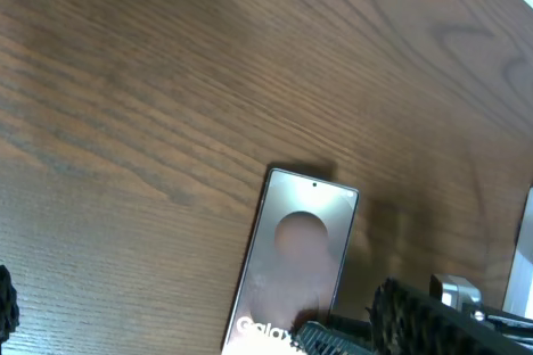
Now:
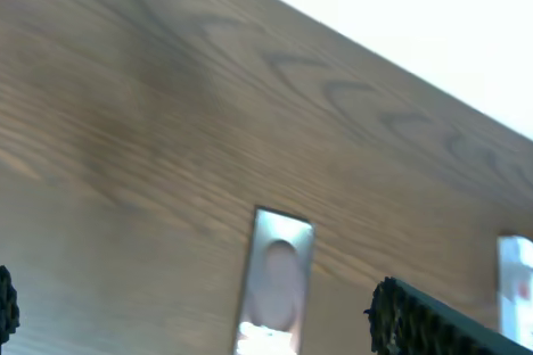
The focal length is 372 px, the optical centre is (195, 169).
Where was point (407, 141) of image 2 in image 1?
[458, 66]
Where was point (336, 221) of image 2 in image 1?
[357, 176]
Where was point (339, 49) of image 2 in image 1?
out of view
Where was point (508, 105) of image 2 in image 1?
out of view
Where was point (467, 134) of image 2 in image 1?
[529, 56]
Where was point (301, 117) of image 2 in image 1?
[331, 28]
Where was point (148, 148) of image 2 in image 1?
[100, 75]
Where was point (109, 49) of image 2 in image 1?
out of view
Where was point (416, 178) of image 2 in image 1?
[459, 115]
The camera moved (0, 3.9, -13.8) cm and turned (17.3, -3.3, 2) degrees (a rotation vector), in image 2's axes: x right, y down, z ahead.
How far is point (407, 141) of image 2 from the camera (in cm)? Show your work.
In image 1: (458, 66)
Lens distortion: small
Corrected for the turn = (458, 66) rotated by (-17.3, 3.3, -2) degrees = (478, 170)
Disparity in x = 478 - 407 = 71 px
Pixels from centre = 478 - 195 = 283 px
Depth = (focal length * move right - pixels from centre * move ahead) / disparity = (372 * 0 - 283 * (-13.8)) / 71 = (0 - (-3905.4)) / 71 = 3905.4 / 71 = 55.0 cm
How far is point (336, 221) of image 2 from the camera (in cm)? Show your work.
In image 1: (357, 176)
Lens distortion: small
Corrected for the turn = (357, 176) rotated by (-17.3, 3.3, -2) degrees = (395, 288)
Disparity in y = 288 - 221 = 67 px
Pixels from centre = 288 - 169 = 119 px
Depth = (focal length * move down - pixels from centre * move ahead) / disparity = (372 * 3.9 - 119 * (-13.8)) / 67 = (1450.8 - (-1642.2)) / 67 = 3093 / 67 = 46.2 cm
